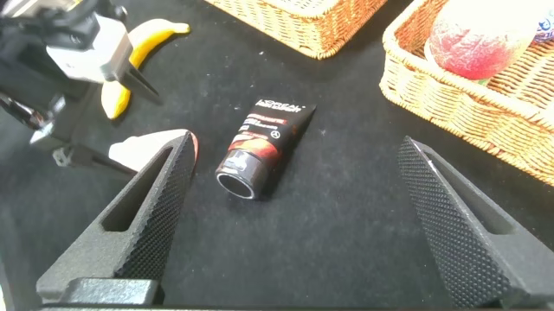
Input: Tell me if the tube near 275,120 would slide into a 3 centimeters opening without touching the sides. Return a boolean.
Output: false
Input: What is the maximum extent of the tube near 275,120?
Output: 12.0 centimeters
Input: Which is further into the scene, the tube near 275,120 or the banana near 157,29?
Output: the banana
